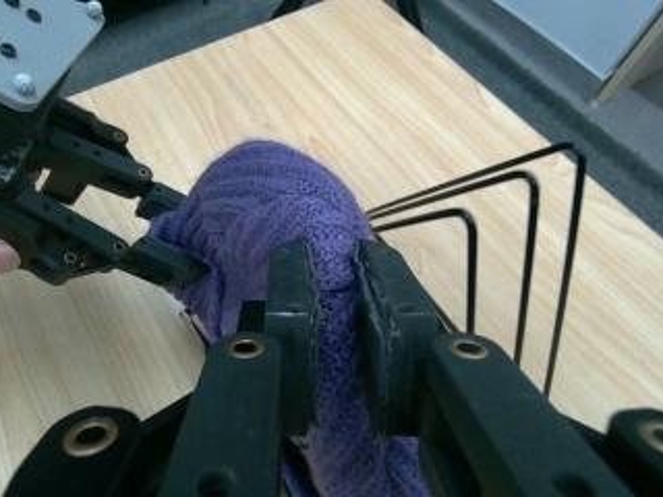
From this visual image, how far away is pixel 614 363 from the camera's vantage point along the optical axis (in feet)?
1.07

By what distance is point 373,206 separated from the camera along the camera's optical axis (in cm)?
37.1

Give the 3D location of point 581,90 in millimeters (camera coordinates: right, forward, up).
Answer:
(706, 1336, 451)

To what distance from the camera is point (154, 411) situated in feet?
0.91

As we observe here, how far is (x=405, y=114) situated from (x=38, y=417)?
376 millimetres

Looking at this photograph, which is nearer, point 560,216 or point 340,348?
point 340,348

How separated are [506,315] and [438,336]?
0.927 ft

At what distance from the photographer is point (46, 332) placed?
0.969ft

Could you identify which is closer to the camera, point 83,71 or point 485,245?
point 485,245

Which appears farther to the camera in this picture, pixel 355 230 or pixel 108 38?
pixel 108 38

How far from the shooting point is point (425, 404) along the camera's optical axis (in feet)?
0.25

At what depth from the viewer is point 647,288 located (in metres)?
0.36

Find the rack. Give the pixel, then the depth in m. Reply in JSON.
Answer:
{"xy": [521, 257], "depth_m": 0.361}

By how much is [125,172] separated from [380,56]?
327 millimetres

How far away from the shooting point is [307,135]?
0.40 m

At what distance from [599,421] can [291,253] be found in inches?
11.59

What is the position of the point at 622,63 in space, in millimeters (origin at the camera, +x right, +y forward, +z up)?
(755, 1234, 484)

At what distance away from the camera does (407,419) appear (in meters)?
0.08
